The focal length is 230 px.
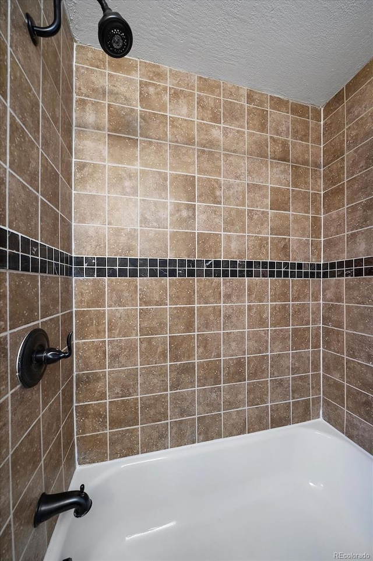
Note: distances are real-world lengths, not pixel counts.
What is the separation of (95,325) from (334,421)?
156 centimetres

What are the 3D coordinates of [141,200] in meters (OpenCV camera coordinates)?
(-0.24, -0.42, 1.23)

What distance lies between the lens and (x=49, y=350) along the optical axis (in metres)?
0.72

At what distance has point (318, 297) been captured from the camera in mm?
1541

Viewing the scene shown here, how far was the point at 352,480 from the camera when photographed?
1.26 metres

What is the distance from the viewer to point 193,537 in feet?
3.75

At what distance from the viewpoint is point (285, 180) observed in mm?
1467

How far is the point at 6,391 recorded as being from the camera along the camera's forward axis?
581mm

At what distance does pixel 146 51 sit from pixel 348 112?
1177 millimetres

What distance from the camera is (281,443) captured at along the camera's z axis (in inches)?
55.6

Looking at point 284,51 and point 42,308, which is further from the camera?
point 284,51

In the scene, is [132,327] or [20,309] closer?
[20,309]

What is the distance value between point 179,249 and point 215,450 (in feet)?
3.73

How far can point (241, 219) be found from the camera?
1.38 metres

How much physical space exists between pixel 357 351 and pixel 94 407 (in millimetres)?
1452

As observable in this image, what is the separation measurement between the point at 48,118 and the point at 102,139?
37cm

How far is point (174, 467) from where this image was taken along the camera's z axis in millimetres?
1245

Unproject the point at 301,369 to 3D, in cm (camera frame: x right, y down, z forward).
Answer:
(74, 57, 151)

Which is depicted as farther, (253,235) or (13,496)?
(253,235)

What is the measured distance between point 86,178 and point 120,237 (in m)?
0.33

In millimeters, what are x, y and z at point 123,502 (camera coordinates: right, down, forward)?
(-313, 1108, 1164)
